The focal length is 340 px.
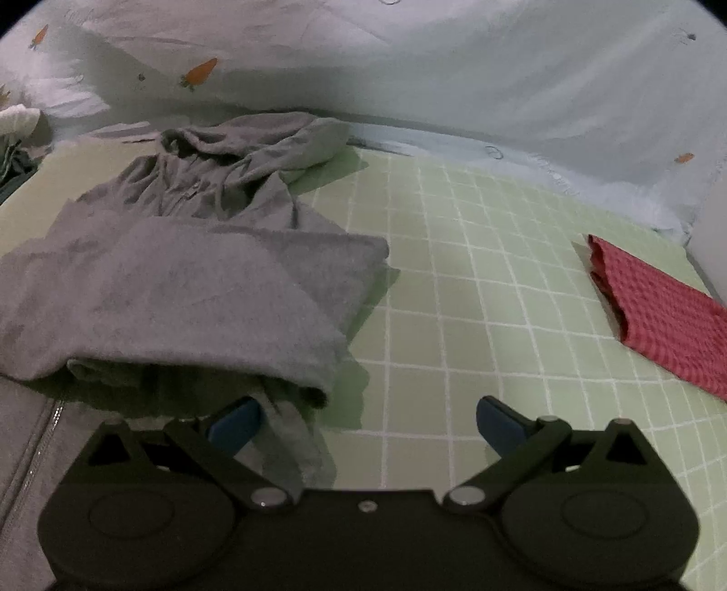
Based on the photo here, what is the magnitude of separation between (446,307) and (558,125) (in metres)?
0.391

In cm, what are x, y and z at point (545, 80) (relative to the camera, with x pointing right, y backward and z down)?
(23.8, -33.9, -32.7)

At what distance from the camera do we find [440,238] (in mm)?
313

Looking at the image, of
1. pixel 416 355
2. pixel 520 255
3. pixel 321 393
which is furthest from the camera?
pixel 520 255

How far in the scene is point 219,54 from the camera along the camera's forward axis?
0.318m

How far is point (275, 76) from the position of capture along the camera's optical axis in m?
0.352

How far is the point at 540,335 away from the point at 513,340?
30 millimetres

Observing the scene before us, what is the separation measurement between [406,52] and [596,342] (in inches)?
15.49

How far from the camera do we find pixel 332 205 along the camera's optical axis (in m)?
0.328

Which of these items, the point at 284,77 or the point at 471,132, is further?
the point at 471,132

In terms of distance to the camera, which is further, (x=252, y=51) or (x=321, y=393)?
(x=252, y=51)

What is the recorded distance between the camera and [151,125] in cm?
41.7

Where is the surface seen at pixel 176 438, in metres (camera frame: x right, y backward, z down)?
(-0.050, -0.073, 0.031)

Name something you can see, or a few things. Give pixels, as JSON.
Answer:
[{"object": "zipper", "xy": [37, 450]}]

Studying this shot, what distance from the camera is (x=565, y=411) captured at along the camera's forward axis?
0.206 m

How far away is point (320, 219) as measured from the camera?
0.952 feet

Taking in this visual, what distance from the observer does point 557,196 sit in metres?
0.448

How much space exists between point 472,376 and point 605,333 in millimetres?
160
